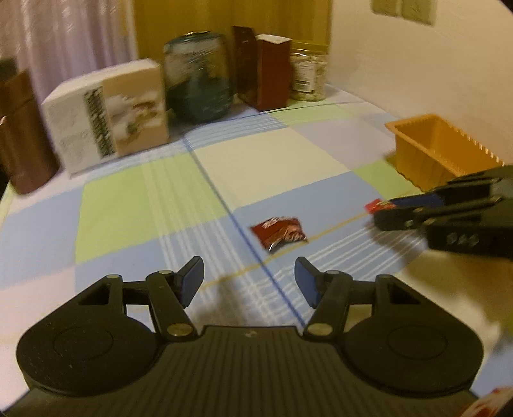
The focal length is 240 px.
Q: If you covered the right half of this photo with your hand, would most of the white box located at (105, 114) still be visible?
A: yes
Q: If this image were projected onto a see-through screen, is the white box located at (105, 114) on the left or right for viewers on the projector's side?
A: left
